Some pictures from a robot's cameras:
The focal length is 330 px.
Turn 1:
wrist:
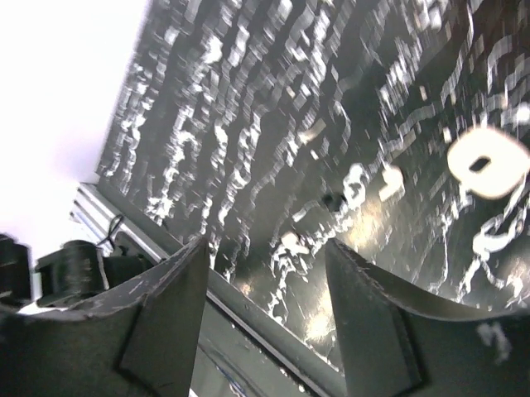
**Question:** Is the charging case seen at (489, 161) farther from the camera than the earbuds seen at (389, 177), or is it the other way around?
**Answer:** the earbuds

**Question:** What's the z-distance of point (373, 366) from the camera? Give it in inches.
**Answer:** approx. 3.1 inches

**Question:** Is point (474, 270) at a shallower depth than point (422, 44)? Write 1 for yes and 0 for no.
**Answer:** 1

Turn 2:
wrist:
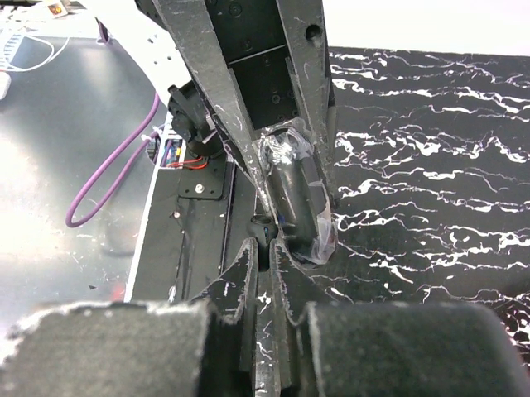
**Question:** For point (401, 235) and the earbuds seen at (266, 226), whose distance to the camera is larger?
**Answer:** point (401, 235)

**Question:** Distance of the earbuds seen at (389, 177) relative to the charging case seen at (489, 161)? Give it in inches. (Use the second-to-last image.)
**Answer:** approx. 3.3 inches

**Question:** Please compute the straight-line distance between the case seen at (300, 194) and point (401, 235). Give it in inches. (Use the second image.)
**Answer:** approx. 15.9 inches

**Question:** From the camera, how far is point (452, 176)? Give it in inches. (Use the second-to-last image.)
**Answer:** approx. 11.4 inches

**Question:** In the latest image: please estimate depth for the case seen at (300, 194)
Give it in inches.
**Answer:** approx. 5.6 inches

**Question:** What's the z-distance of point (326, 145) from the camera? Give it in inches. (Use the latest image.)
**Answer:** approx. 6.0 inches

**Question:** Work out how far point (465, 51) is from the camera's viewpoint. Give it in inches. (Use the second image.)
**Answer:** approx. 25.7 inches

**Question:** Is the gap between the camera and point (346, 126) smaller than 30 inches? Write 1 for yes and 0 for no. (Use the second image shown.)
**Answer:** 1

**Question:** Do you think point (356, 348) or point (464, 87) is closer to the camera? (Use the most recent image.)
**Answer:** point (356, 348)

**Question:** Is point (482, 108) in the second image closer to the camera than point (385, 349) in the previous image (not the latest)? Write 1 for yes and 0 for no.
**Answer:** 0

